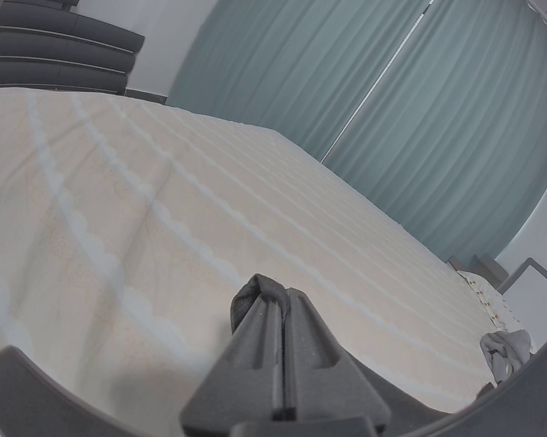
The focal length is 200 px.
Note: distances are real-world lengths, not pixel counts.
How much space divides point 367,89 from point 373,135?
12.50 inches

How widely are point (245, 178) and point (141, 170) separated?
6.98 inches

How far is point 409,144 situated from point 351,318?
1.325 meters

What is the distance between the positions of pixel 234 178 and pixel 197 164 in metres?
0.066

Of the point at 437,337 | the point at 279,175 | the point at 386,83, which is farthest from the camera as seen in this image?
the point at 386,83

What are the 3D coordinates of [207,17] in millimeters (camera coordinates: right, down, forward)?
(-650, -1809, 1189)

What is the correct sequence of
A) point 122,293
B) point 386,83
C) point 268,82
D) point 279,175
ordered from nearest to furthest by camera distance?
point 122,293
point 279,175
point 386,83
point 268,82

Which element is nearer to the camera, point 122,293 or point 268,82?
point 122,293

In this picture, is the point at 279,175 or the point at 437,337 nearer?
the point at 437,337

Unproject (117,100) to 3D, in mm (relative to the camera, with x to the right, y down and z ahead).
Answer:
(-311, -218, 280)

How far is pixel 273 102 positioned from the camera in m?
1.292

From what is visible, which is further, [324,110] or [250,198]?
[324,110]

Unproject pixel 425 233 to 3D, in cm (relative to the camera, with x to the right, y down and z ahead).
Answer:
(111.3, 14.1, 121.2)

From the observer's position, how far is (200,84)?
1.450 meters

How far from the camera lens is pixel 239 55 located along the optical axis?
4.075ft

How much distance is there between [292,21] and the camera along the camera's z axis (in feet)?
3.318

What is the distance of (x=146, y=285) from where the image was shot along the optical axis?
0.121 m

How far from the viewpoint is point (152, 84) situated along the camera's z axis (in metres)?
1.409

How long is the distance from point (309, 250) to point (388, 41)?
1527 millimetres

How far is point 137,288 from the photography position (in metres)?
0.115

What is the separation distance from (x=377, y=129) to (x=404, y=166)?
0.313m

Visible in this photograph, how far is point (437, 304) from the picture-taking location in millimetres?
377

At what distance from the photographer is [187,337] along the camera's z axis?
11.2 cm
